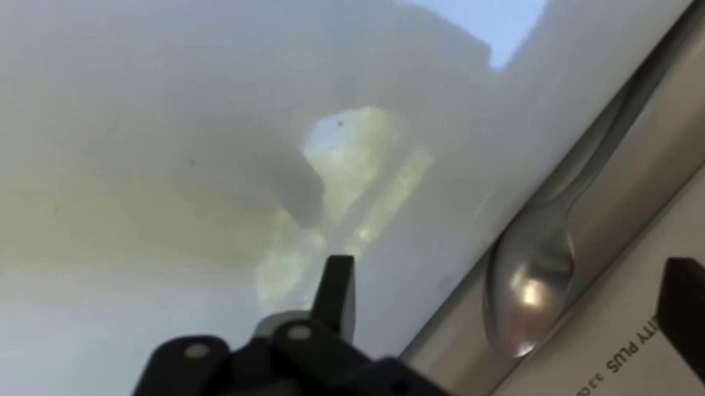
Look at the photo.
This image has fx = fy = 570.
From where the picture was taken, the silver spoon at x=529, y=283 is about 18.1 centimeters away.
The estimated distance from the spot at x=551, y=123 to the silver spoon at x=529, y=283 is 5.2 centimeters.
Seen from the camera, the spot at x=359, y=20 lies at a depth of 14.3 centimeters.
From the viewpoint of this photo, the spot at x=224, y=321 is 18.0 centimeters away.
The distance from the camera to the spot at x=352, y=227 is 17.3 centimeters.
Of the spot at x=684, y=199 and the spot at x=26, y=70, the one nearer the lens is the spot at x=26, y=70.
